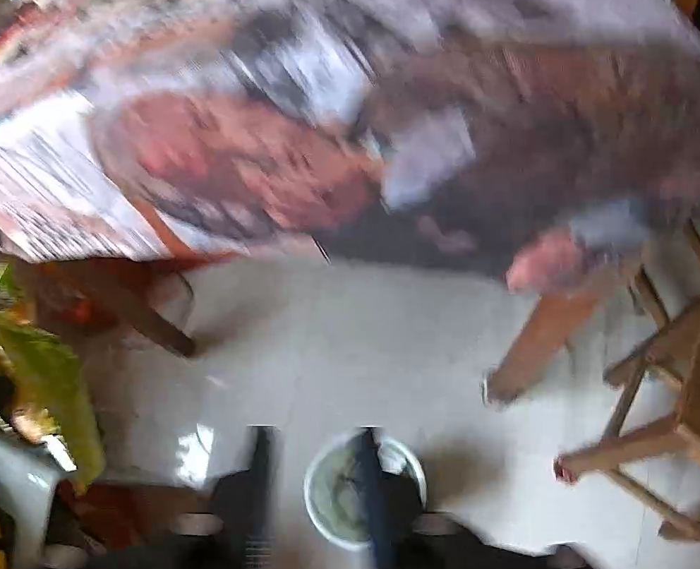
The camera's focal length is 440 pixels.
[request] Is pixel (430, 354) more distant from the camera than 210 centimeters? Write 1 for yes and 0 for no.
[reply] 0
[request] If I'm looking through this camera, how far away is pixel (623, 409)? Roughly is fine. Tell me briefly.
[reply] The depth is 57 centimeters.
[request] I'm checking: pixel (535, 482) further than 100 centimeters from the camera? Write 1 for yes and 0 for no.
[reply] 0
